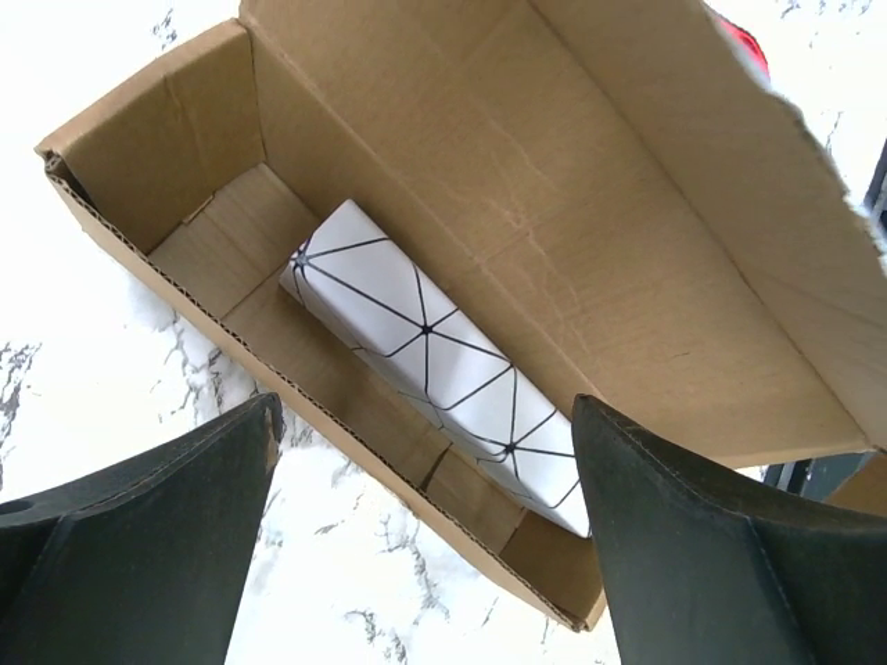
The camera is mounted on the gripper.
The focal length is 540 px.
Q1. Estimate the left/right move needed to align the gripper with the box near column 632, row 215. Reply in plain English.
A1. Looks like 5.3 cm right.

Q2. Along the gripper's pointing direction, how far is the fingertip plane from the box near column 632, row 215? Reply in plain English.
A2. The box near column 632, row 215 is 2.9 cm ahead.

